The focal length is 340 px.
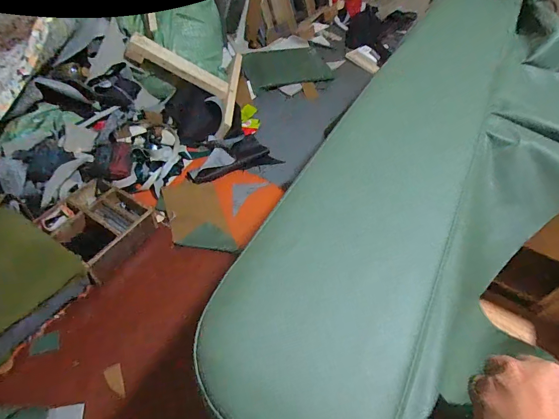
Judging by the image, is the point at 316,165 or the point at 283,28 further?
the point at 283,28

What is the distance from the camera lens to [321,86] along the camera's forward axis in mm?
1423

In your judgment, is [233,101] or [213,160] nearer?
[213,160]

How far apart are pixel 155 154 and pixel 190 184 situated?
0.151 meters

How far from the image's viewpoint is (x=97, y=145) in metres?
1.016

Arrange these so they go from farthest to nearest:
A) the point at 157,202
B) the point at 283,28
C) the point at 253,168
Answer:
1. the point at 283,28
2. the point at 253,168
3. the point at 157,202

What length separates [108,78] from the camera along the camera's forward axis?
113.1 centimetres

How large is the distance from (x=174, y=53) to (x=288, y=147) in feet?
1.701

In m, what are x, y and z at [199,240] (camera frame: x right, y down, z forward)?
(-0.233, 0.090, 1.001)

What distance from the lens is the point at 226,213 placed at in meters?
1.035

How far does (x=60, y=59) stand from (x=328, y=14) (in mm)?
1268

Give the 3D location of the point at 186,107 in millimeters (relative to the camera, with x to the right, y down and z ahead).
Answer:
(-318, -350, 1181)

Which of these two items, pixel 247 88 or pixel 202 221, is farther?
pixel 247 88

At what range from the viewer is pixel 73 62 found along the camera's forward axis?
3.560 ft

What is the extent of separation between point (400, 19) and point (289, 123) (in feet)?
2.963

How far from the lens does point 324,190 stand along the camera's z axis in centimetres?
40.5

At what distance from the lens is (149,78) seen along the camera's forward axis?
119.3 centimetres

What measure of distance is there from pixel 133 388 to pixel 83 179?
0.562m

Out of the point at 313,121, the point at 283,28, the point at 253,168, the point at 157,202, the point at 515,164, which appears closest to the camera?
the point at 515,164

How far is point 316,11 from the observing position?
5.657ft

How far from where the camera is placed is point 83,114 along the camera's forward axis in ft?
3.397

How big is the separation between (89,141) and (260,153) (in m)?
0.512

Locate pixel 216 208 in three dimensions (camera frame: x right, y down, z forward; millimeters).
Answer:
(-188, -2, 1032)
